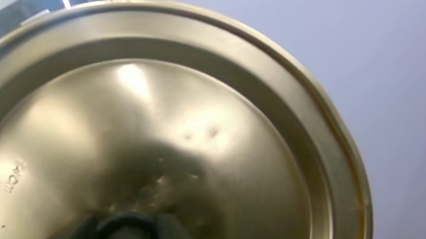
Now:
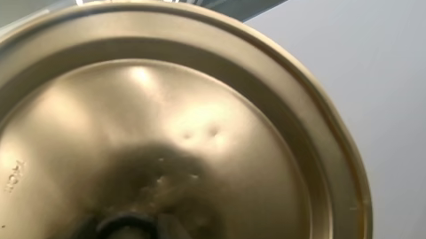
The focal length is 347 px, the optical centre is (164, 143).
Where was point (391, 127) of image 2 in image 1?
[386, 76]
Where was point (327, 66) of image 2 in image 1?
[315, 14]
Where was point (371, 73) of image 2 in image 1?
[363, 18]
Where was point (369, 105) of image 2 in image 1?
[362, 54]
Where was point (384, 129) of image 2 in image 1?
[379, 79]
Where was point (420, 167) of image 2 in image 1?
[417, 117]
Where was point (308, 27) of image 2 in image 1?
out of view
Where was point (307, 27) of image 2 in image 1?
out of view
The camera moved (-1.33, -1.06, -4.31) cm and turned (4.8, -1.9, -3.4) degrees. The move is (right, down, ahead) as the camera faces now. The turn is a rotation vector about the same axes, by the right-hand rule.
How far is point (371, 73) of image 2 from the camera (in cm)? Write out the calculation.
Same point in image 1: (363, 18)
Lens distortion: small
Without the rotation = (363, 18) rotated by (-4.8, 1.9, 3.4) degrees = (380, 60)
Parallax in y = 60 - 73 = -13 px
Pixels from centre = 60 - 143 = -83 px
Depth = (focal length * move down - pixels from centre * move ahead) / parallax = (347 * (-1.06) - (-83) * (-4.31)) / (-13) = (-367.82 - 357.73) / (-13) = -725.55 / (-13) = 55.8 cm
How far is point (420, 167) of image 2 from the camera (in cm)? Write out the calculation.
Same point in image 1: (417, 117)
Lens distortion: too large to triangulate
Depth ≈ 47.0 cm
